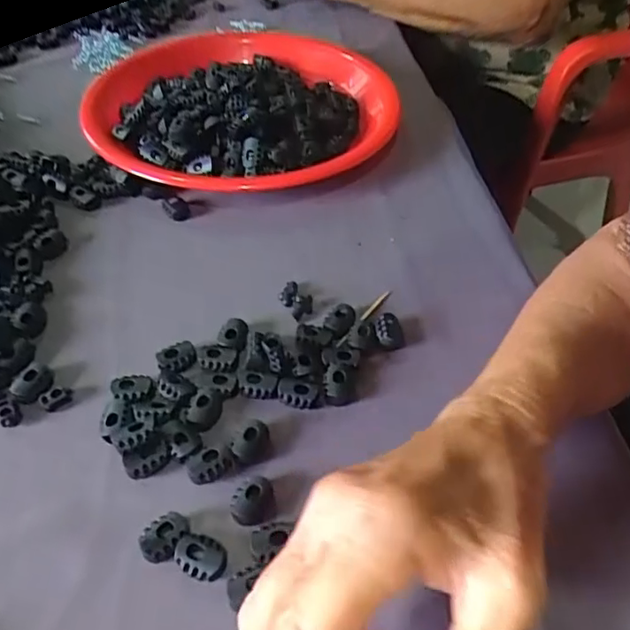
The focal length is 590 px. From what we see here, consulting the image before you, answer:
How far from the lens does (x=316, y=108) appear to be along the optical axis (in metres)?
0.488

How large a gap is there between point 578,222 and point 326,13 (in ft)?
2.974

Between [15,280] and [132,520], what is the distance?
178mm

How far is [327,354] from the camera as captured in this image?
33.0cm

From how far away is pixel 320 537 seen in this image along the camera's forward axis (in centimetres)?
18.6

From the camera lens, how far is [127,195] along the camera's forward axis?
428 millimetres

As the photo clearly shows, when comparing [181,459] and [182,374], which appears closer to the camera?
[181,459]

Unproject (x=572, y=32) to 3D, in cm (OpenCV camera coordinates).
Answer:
(29.5, -32.4, 67.5)

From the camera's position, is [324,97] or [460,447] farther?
[324,97]

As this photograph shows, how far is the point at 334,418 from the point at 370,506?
140 millimetres

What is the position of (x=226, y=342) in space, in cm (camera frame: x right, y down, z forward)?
(-5.0, 1.6, 33.5)

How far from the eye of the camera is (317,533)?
0.188m

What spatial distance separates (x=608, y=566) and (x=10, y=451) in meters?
0.290

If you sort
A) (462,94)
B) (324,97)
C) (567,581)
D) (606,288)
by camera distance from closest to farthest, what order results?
(567,581) → (606,288) → (324,97) → (462,94)

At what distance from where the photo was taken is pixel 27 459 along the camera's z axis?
0.961 feet

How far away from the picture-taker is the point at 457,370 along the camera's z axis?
339 mm

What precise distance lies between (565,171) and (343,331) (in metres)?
0.618

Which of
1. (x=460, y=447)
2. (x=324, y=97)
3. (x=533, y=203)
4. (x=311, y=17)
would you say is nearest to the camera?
(x=460, y=447)

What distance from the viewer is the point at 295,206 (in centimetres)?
41.7

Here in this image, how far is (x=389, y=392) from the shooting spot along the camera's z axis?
0.325 m

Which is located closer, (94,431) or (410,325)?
(94,431)

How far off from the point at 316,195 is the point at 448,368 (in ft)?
0.529

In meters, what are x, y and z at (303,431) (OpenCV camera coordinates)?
(-0.006, 0.061, 0.307)
